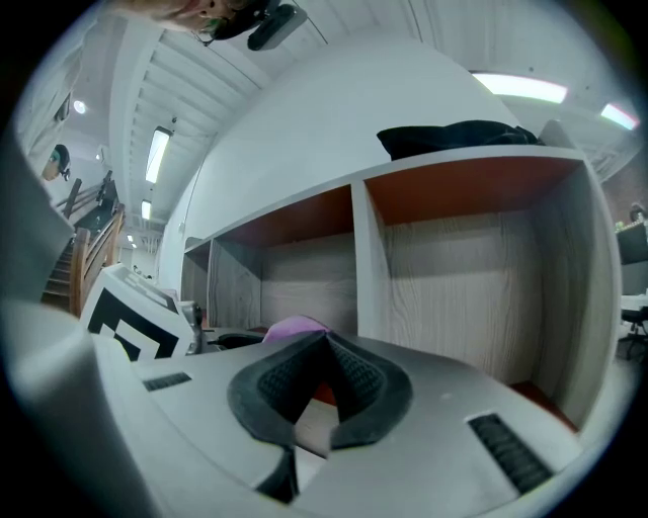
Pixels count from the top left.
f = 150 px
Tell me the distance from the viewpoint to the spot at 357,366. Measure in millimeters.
69 mm
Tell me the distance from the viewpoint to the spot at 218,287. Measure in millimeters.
274 mm
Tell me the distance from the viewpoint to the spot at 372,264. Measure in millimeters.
115 mm
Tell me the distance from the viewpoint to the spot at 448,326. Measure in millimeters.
170 mm
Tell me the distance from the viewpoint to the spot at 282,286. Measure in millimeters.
334 mm
